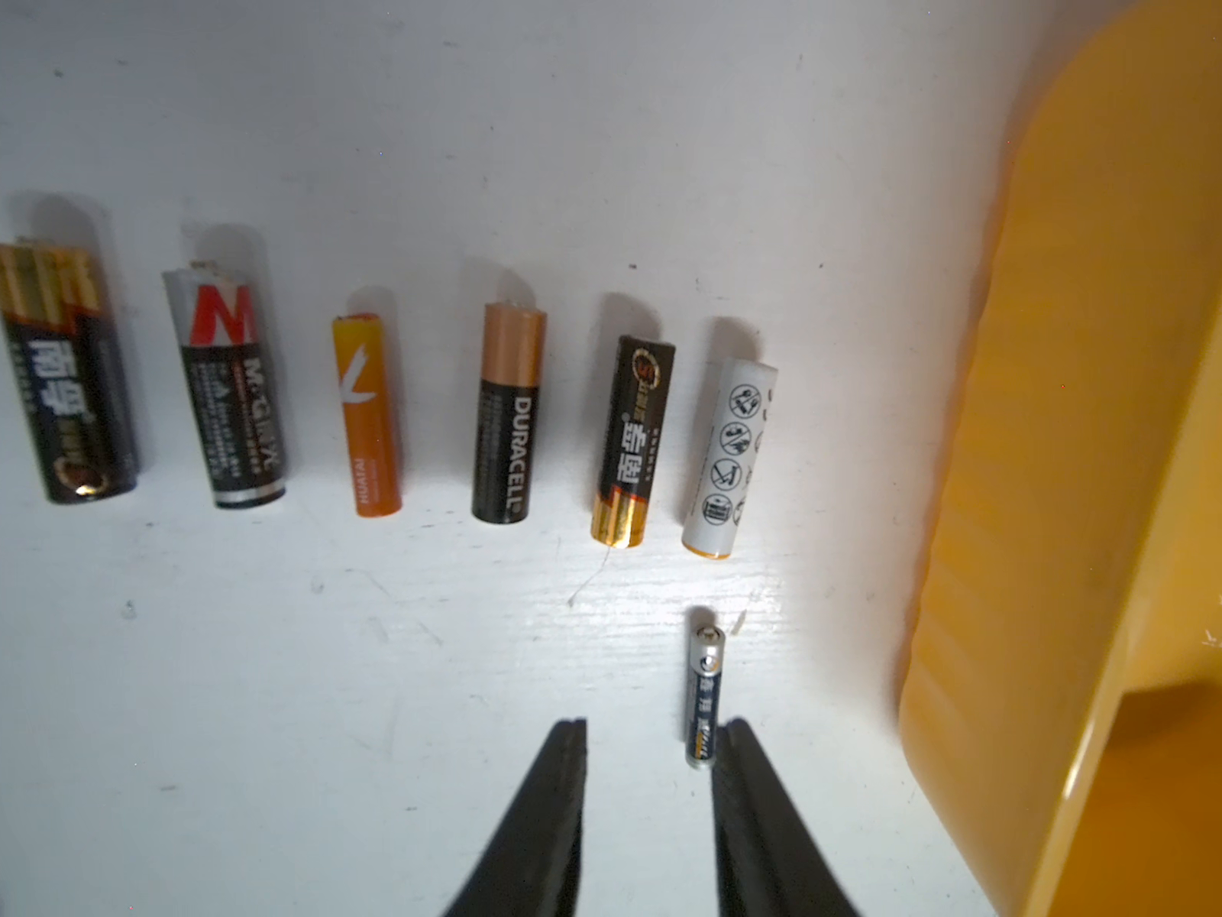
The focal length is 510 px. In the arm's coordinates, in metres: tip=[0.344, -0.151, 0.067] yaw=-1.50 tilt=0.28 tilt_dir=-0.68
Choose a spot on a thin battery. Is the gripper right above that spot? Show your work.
Thin battery: pixel (643, 358)
Going straight down, the gripper lands at: (620, 589)
Error right in the image: about 0.005 m
Error up in the image: about 0.063 m
Image right, in the arm's axes = (cos(yaw), sin(yaw)) = (cos(-1.50), sin(-1.50)) = (0.071, -0.997)
Image up, in the arm's axes = (-sin(yaw), cos(yaw)) = (0.997, 0.071)
Move = error right * image right + error up * image up = 0.005 * (0.071, -0.997) + 0.063 * (0.997, 0.071) = (0.063, -0.001) m
Goal = tip + move = (0.344, -0.151) + (0.063, -0.001) = (0.407, -0.152) m
Distance to move = sqrt(0.063^2 + (-0.001)^2) = 0.063 m
Lined up (within 0.02 m)? 0.063 >= 0.02, so no
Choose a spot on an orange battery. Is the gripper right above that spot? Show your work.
Orange battery: pixel (358, 329)
Going straight down, the gripper lands at: (620, 589)
Error right in the image: about -0.055 m
Error up in the image: about 0.069 m
Image right, in the arm's axes = (cos(yaw), sin(yaw)) = (cos(-1.50), sin(-1.50)) = (0.071, -0.997)
Image up, in the arm's axes = (-sin(yaw), cos(yaw)) = (0.997, 0.071)
Move = error right * image right + error up * image up = -0.055 * (0.071, -0.997) + 0.069 * (0.997, 0.071) = (0.065, 0.060) m
Goal = tip + move = (0.344, -0.151) + (0.065, 0.060) = (0.409, -0.091) m
Distance to move = sqrt(0.065^2 + 0.060^2) = 0.088 m
Lined up (within 0.02 m)? 0.088 >= 0.02, so no
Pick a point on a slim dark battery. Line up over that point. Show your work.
Slim dark battery: pixel (226, 361)
Going straight down, the gripper lands at: (620, 589)
Error right in the image: about -0.081 m
Error up in the image: about 0.064 m
Image right, in the arm's axes = (cos(yaw), sin(yaw)) = (cos(-1.50), sin(-1.50)) = (0.071, -0.997)
Image up, in the arm's axes = (-sin(yaw), cos(yaw)) = (0.997, 0.071)
Move = error right * image right + error up * image up = -0.081 * (0.071, -0.997) + 0.064 * (0.997, 0.071) = (0.058, 0.085) m
Goal = tip + move = (0.344, -0.151) + (0.058, 0.085) = (0.402, -0.066) m
Distance to move = sqrt(0.058^2 + 0.085^2) = 0.103 m
Lined up before moving (within 0.02 m)? 0.103 >= 0.02, so no
